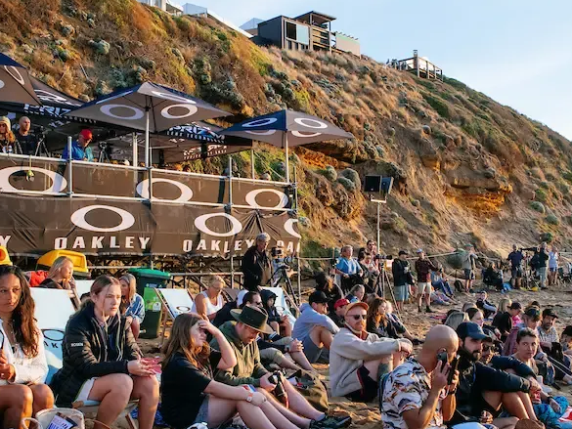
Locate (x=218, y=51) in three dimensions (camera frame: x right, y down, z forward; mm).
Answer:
(-2807, -6813, 28436)

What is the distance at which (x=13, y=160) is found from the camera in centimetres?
1060

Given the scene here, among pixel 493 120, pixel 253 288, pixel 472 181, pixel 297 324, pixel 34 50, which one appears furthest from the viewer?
pixel 493 120

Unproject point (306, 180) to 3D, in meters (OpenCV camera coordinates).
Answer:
(0.77, -1.28, 25.40)

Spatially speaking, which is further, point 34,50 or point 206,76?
point 206,76

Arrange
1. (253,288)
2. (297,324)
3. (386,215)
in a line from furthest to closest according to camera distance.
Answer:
(386,215)
(253,288)
(297,324)

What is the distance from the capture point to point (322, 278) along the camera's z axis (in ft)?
43.3

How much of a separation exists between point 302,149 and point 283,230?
13.3m

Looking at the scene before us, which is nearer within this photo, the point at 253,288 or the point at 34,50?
the point at 253,288

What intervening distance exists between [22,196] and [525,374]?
7933 millimetres

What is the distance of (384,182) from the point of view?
68.7 feet

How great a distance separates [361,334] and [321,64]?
1192 inches

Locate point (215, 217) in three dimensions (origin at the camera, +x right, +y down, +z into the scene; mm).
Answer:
(-1346, 56, 13088)

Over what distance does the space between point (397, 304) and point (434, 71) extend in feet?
107

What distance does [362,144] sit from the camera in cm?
2944

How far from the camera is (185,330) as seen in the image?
521cm

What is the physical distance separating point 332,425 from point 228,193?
805cm

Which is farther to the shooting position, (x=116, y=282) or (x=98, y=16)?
(x=98, y=16)

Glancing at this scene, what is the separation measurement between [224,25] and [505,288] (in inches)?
726

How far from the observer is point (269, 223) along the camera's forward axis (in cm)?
1403

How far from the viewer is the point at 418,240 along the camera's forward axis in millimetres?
26597

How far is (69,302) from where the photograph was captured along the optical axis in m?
6.83

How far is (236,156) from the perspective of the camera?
2463 centimetres
